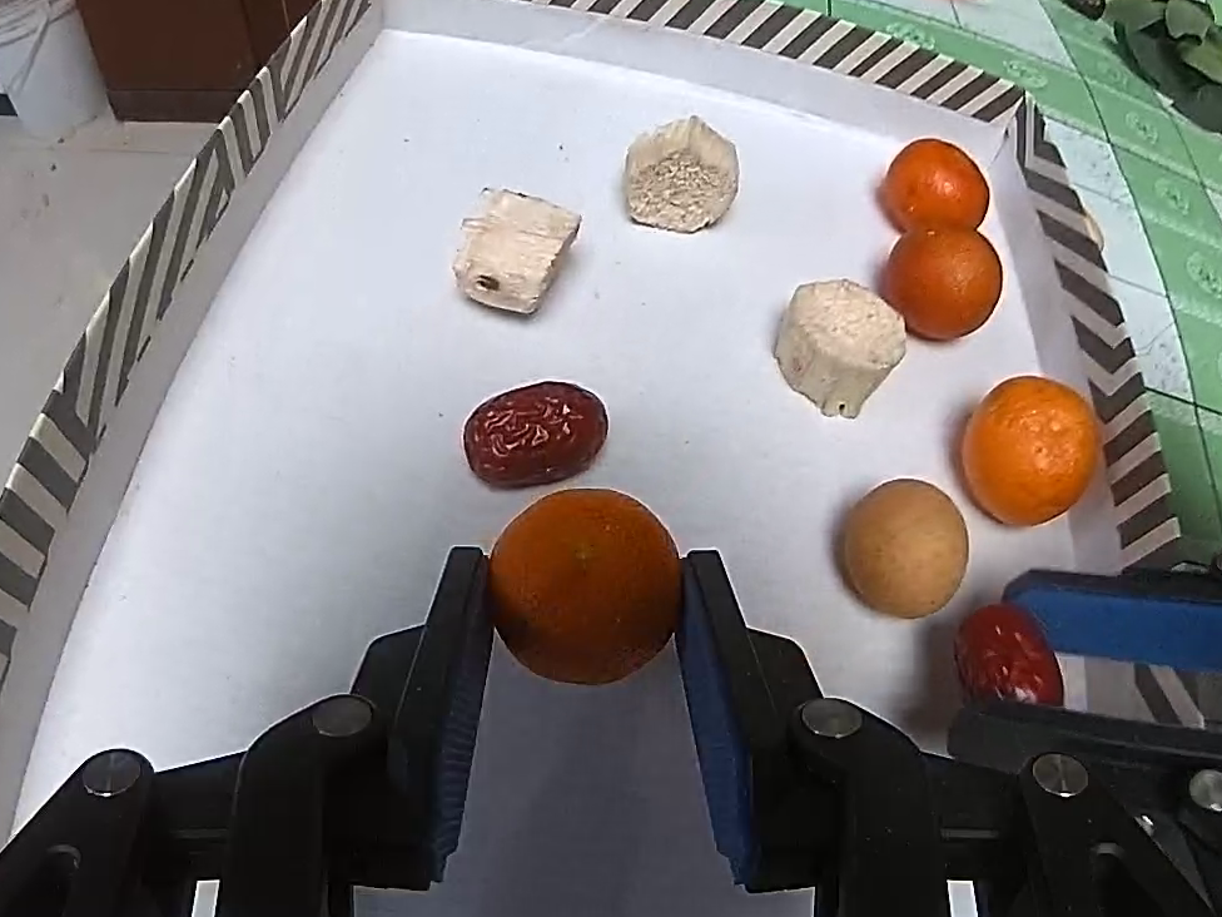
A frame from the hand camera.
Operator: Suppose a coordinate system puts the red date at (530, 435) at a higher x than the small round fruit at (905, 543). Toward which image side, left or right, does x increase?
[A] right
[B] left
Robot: B
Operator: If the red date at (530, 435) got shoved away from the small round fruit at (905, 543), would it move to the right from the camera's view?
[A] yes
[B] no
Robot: B
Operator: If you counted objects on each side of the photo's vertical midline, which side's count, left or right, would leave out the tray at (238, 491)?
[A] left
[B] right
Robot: B
